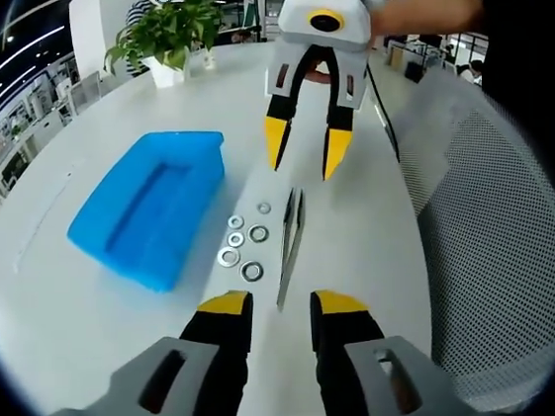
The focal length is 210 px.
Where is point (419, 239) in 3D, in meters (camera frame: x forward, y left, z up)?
(0.177, -0.146, -0.034)

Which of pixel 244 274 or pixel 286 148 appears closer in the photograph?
pixel 244 274

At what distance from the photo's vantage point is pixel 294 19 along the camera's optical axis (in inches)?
4.54

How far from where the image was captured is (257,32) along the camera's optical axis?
1.42 metres

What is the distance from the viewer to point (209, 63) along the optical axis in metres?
0.63

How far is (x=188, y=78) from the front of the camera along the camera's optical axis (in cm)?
57.6

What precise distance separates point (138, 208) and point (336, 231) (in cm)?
22.0

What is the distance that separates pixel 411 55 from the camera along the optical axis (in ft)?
10.21

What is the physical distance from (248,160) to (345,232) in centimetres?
14.9

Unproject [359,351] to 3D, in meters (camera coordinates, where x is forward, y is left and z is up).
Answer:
(0.058, -0.029, -0.052)

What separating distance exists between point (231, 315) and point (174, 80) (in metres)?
0.72

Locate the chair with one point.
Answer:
(494,217)

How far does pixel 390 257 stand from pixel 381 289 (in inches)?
1.31

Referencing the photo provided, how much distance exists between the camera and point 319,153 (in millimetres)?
266

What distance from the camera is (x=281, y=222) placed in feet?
0.65

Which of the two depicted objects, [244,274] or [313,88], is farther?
[313,88]

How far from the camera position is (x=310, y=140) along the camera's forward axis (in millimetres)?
286

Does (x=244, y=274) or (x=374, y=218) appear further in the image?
(x=374, y=218)
